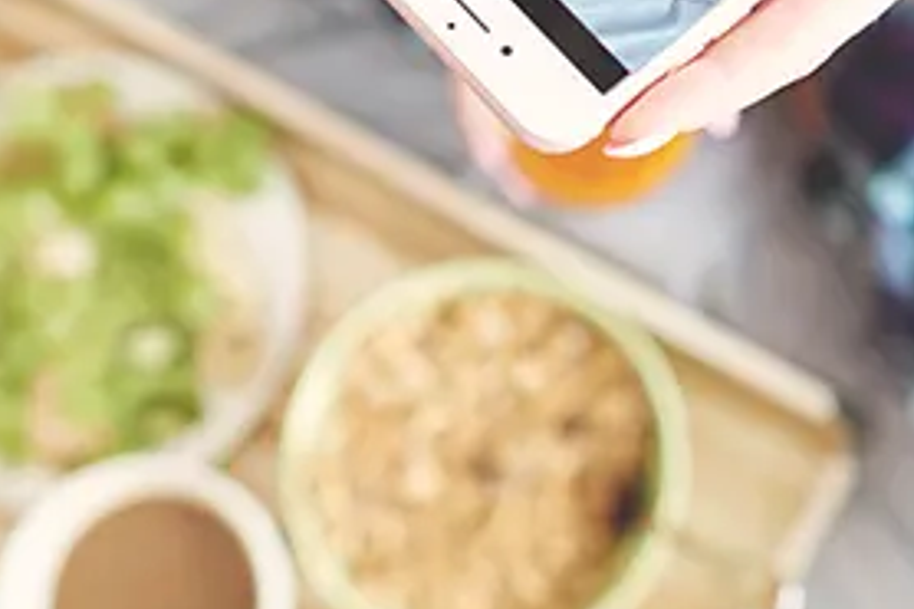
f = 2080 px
What distance is the bowl of granola near 481,465 from the camera at? Roughly is fine.
Answer:
713 mm
Estimate the distance from the camera to the surface at 399,192. Roughly is fine.
Answer:
753 mm
how far is it the surface at 905,528 to the green bowl near 323,406
Roughly is fine.
Answer:
222 mm
